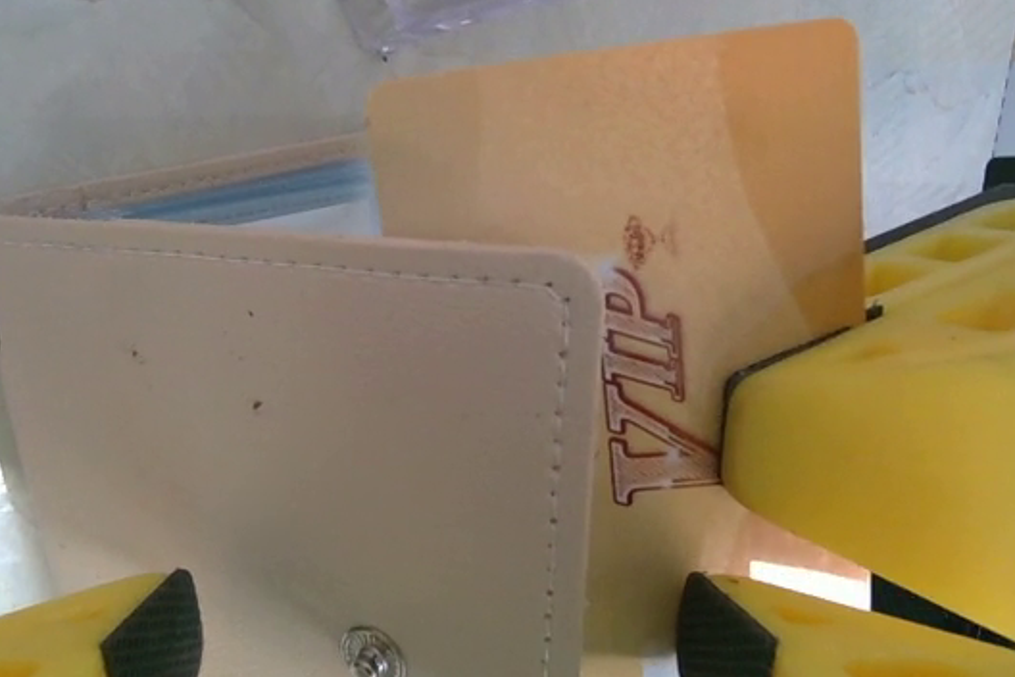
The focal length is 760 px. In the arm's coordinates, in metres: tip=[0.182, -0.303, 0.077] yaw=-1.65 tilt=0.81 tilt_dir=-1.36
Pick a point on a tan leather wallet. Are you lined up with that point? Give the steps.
Tan leather wallet: pixel (289, 441)
Spot straight below the gripper: (439, 615)
Error right in the image ≈ -0.015 m
Error up in the image ≈ 0.026 m
Image right, in the arm's axes = (cos(yaw), sin(yaw)) = (cos(-1.65), sin(-1.65)) = (-0.079, -0.997)
Image up, in the arm's axes = (-sin(yaw), cos(yaw)) = (0.997, -0.079)
Move = error right × image right + error up × image up = -0.015 × (-0.079, -0.997) + 0.026 × (0.997, -0.079) = (0.027, 0.013) m
Target = tip + move = (0.182, -0.303) + (0.027, 0.013) = (0.209, -0.290) m
Length of the move = √(0.027² + 0.013²) = 0.030 m
Lined up (within 0.02 m)? 0.030 ≥ 0.02, so no
